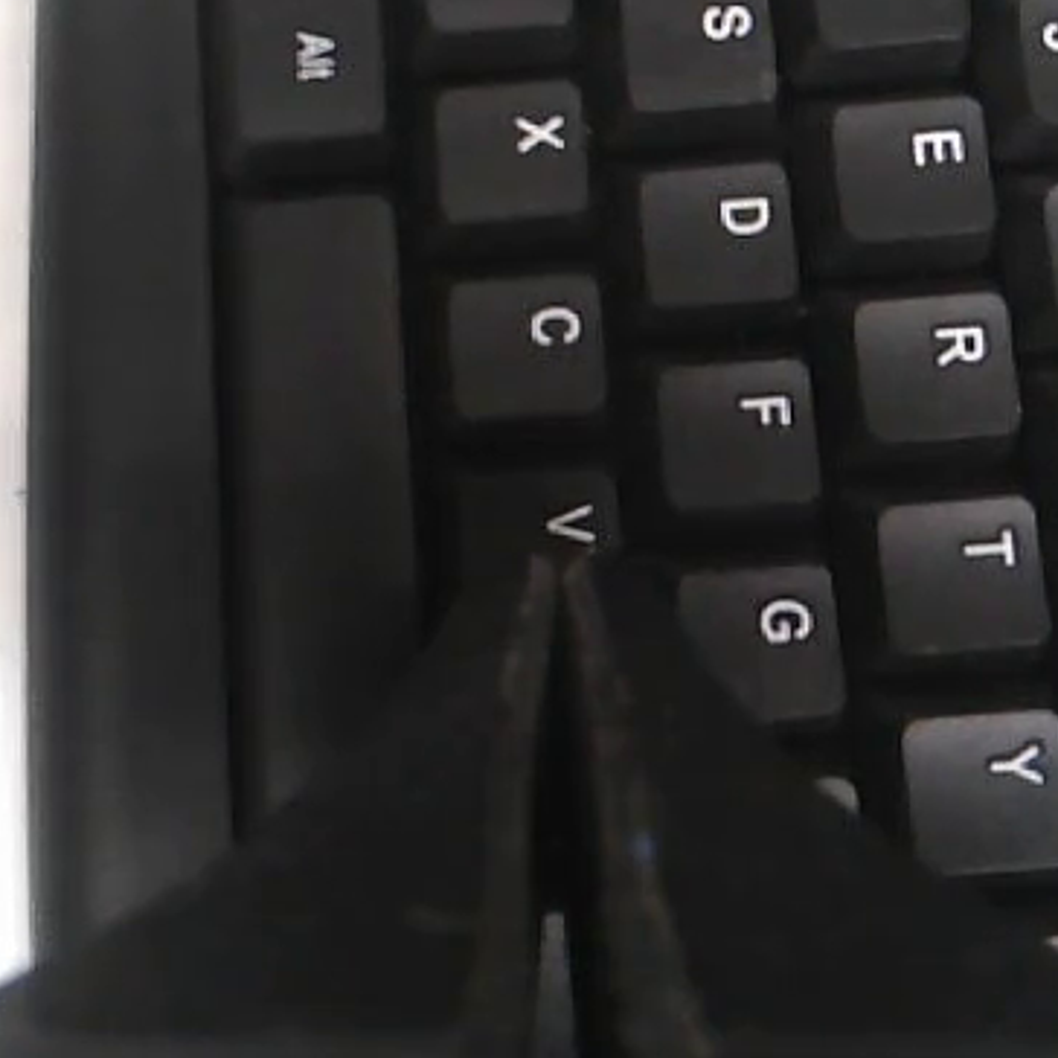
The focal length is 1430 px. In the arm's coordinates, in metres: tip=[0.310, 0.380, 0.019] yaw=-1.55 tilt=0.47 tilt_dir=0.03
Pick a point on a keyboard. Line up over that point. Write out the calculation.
Keyboard: at (841, 155)
Going straight down, the gripper lands at: (554, 716)
Gap right in the image ≈ 0.026 m
Gap up in the image ≈ 0.052 m
Image right, in the arm's axes = (cos(yaw), sin(yaw)) = (cos(-1.55), sin(-1.55)) = (0.021, -1.000)
Image up, in the arm's axes = (-sin(yaw), cos(yaw)) = (1.000, 0.021)
Move = gap right × image right + gap up × image up = 0.026 × (0.021, -1.000) + 0.052 × (1.000, 0.021) = (0.053, -0.025) m
Goal = tip + move = (0.310, 0.380) + (0.053, -0.025) = (0.363, 0.355) m
Distance to move = √(0.053² + (-0.025)²) = 0.059 m
Already lined up (within 0.02 m)? 0.059 ≥ 0.02, so no
